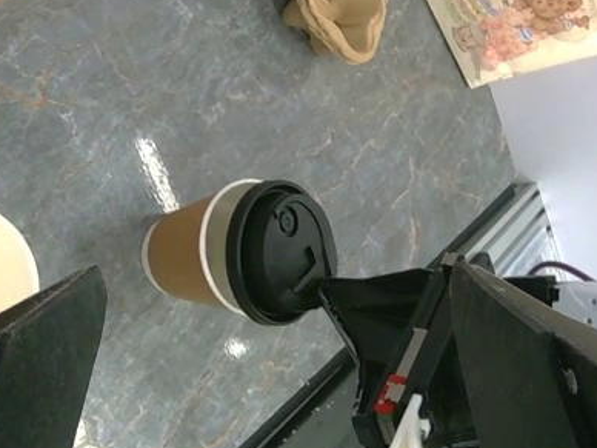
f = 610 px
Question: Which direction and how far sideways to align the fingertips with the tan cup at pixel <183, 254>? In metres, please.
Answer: left by 0.060 m

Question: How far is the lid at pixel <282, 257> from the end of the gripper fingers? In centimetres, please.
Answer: 20.4 cm

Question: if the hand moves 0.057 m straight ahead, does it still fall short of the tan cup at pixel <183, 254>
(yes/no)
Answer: yes

